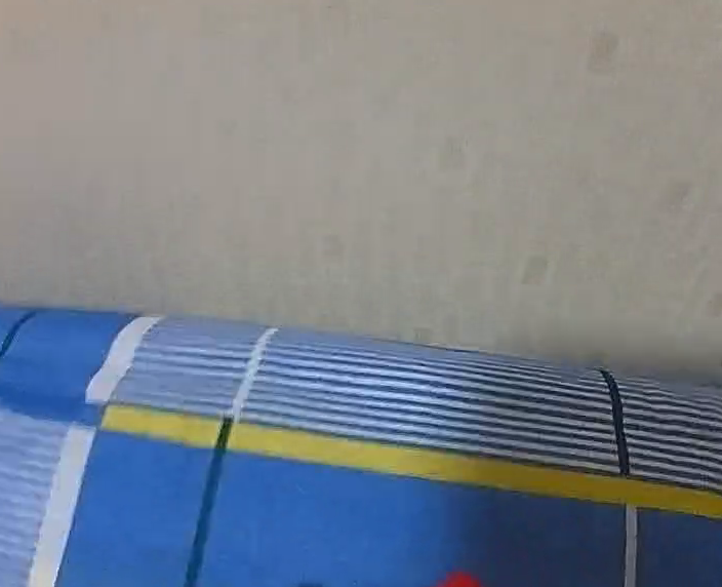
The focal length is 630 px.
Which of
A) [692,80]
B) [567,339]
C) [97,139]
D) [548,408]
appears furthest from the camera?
[567,339]

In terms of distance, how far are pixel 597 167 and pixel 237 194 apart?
9.9cm

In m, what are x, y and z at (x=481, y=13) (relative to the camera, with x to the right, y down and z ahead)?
(0.024, -0.064, 0.130)

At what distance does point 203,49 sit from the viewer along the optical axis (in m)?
0.148

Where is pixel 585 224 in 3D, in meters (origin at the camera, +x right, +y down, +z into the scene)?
(0.060, -0.021, 0.165)

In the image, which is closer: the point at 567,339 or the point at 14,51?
the point at 14,51

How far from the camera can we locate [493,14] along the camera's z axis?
0.427 feet

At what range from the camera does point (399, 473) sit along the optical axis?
0.136 metres

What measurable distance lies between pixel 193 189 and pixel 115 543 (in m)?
0.101

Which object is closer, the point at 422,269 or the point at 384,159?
the point at 384,159

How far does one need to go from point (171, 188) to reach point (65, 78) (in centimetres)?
4.8

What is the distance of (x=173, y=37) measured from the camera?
147 millimetres

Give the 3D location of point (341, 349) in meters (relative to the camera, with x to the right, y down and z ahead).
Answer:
(-0.005, 0.014, 0.163)

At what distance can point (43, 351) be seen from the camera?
16.3 cm

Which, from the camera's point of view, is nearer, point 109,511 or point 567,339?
point 109,511

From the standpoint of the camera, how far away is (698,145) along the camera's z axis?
0.456ft

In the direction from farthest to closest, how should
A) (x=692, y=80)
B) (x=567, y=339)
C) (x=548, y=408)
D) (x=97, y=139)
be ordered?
(x=567, y=339)
(x=97, y=139)
(x=548, y=408)
(x=692, y=80)

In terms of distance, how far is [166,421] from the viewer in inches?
5.75

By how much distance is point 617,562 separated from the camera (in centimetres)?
12.0

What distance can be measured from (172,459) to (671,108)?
144mm

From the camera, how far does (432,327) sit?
0.202 meters

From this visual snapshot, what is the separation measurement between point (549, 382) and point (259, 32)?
115 millimetres

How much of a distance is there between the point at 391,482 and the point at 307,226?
8.2 cm
